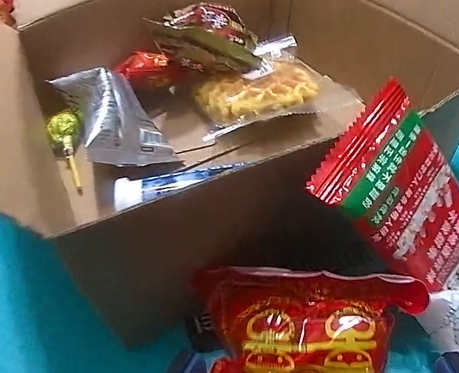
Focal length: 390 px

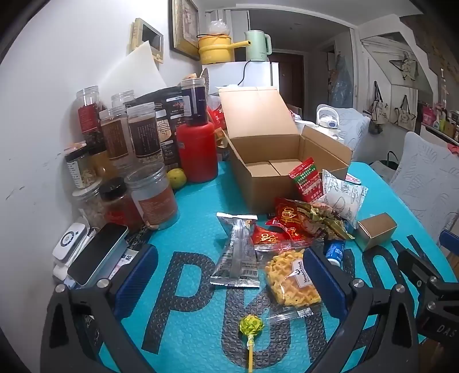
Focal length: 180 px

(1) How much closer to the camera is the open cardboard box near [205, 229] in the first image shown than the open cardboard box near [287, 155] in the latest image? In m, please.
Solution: 0.410
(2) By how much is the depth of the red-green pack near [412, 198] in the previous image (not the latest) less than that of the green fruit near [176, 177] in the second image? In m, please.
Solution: 0.299
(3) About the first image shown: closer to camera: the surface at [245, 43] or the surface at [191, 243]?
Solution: surface at [191, 243]
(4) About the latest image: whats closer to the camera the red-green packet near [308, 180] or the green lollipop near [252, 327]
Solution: green lollipop
